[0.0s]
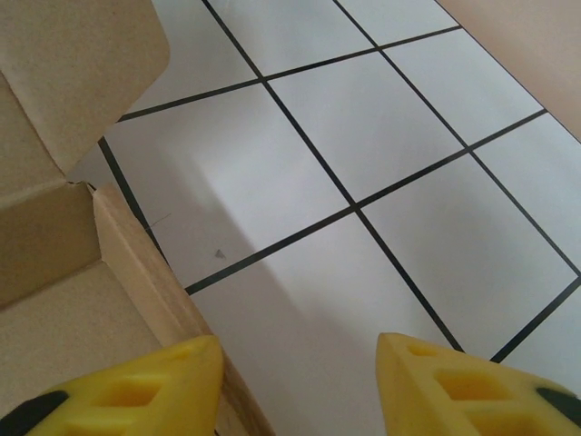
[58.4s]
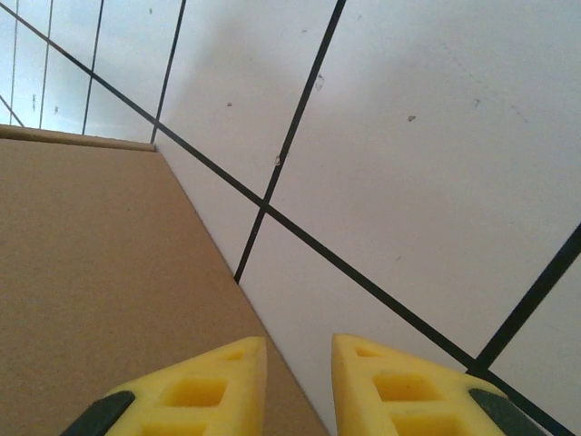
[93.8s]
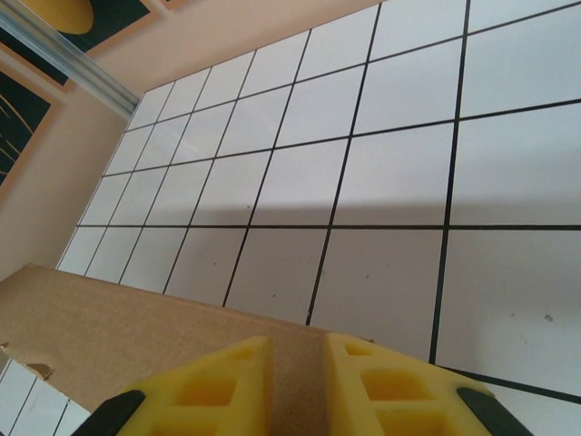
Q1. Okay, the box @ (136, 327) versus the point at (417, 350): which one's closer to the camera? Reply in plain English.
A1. Going with the box @ (136, 327).

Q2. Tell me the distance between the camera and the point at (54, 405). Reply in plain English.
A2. 43.2 centimetres from the camera.

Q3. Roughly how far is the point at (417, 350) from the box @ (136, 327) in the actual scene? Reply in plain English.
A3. I'd say 17.9 centimetres.

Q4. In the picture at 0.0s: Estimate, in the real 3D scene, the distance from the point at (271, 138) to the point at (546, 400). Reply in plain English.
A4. I get 17.1 centimetres.

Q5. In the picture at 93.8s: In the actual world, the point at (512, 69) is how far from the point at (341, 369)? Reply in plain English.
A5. About 32.3 centimetres, straight-line.

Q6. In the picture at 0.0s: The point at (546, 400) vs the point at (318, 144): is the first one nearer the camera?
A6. yes

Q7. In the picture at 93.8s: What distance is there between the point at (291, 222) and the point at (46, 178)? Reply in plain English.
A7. About 53.4 centimetres apart.

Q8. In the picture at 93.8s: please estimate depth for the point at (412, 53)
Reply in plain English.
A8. Around 36.4 centimetres.

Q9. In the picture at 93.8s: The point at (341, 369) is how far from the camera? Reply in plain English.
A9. Estimated at 7.1 centimetres.

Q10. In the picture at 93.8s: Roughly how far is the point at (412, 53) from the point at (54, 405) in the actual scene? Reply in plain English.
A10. Best guess: 57.6 centimetres.

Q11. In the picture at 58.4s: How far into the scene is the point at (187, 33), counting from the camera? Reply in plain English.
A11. It's about 18.6 centimetres away.

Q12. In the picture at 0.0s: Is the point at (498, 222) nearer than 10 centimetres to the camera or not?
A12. no

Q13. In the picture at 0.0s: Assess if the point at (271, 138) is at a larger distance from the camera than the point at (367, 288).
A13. yes

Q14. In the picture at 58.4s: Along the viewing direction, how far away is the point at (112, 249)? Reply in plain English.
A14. Approximately 14.7 centimetres.

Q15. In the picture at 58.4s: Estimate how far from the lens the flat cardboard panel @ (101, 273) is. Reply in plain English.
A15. Estimated at 13.8 centimetres.

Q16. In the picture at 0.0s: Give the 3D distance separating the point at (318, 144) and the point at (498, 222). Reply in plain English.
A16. They're about 11.7 centimetres apart.

